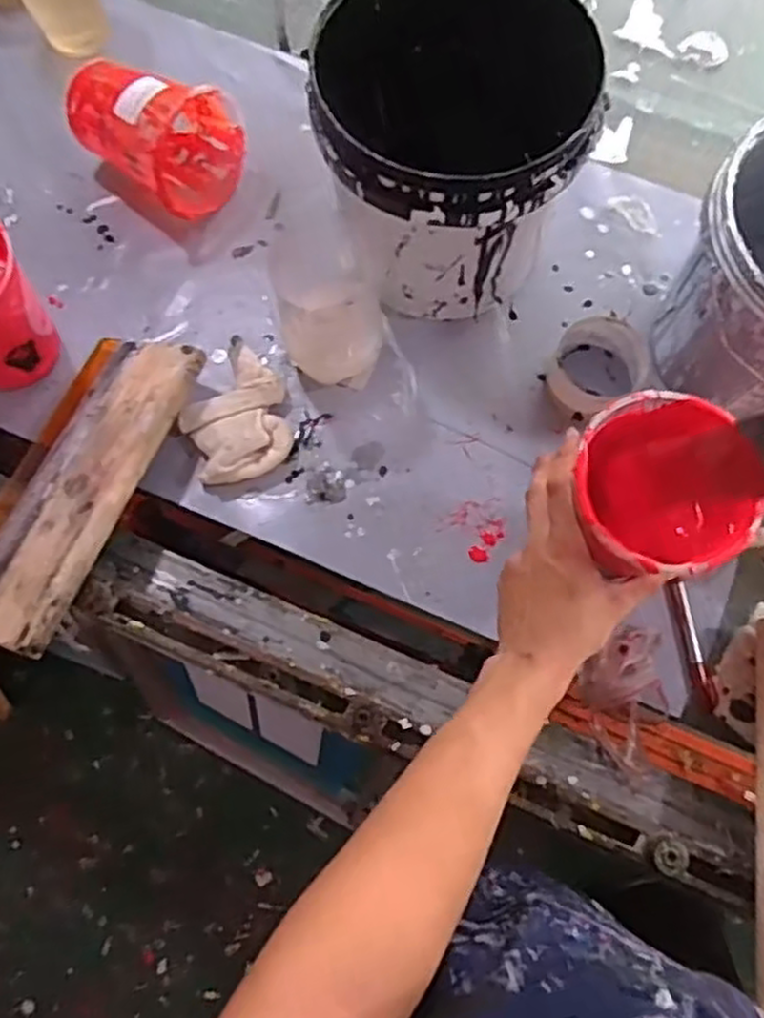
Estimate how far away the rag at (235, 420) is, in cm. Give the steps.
Opposite edges: (235, 337), (235, 483)
True size: about 13.0 cm
Size in pixels = 483 - 337 = 146 px
Focal length: about 740 px
Depth = focal length * true size / size in pixels = 740 * 13.0 / 146 = 65.9 cm
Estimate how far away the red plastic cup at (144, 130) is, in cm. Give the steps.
Opposite edges: (78, 67), (235, 191)
True size: about 18.9 cm
Size in pixels = sqrt((235 - 78)^2 + (191 - 67)^2) = 200 px
Depth = focal length * true size / size in pixels = 740 * 18.9 / 200 = 69.9 cm
